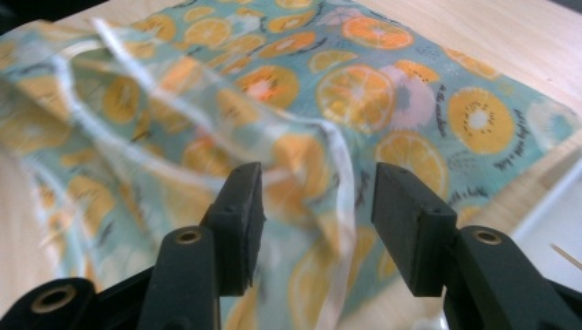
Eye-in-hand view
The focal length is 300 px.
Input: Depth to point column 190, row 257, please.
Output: roughly 61 millimetres
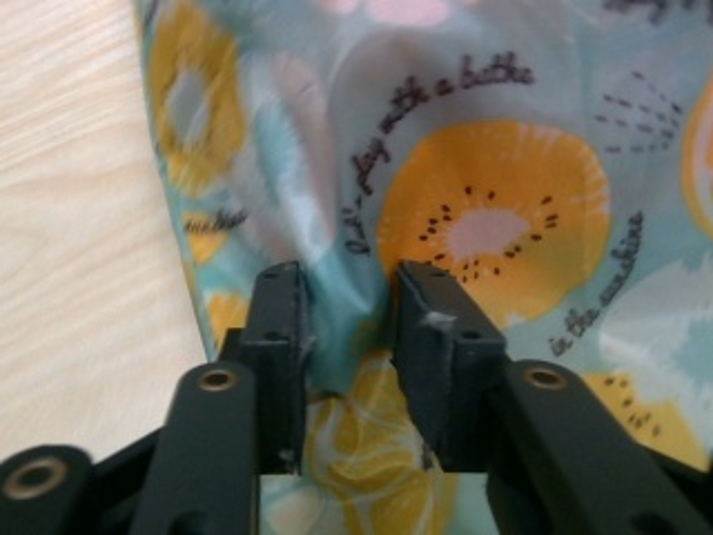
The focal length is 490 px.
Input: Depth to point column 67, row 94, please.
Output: roughly 167 millimetres
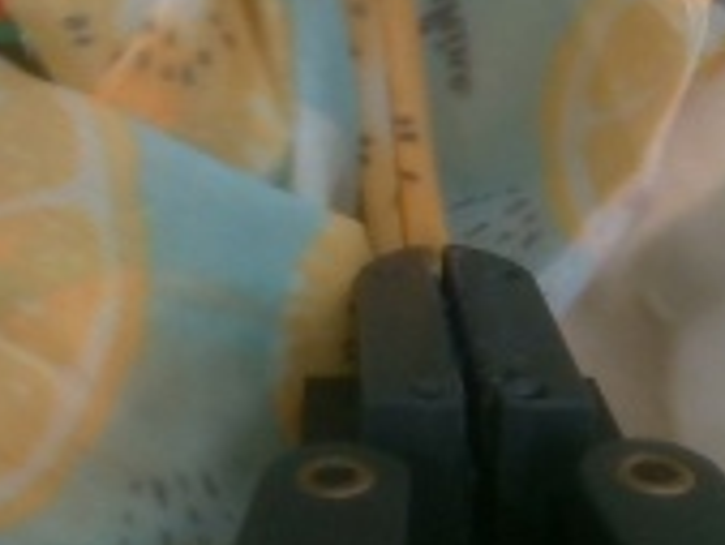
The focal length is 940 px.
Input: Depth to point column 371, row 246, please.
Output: roughly 107 millimetres
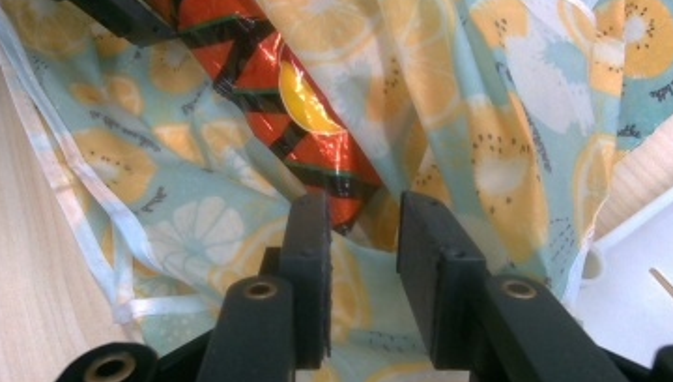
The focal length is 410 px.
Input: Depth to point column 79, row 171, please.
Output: roughly 179 millimetres
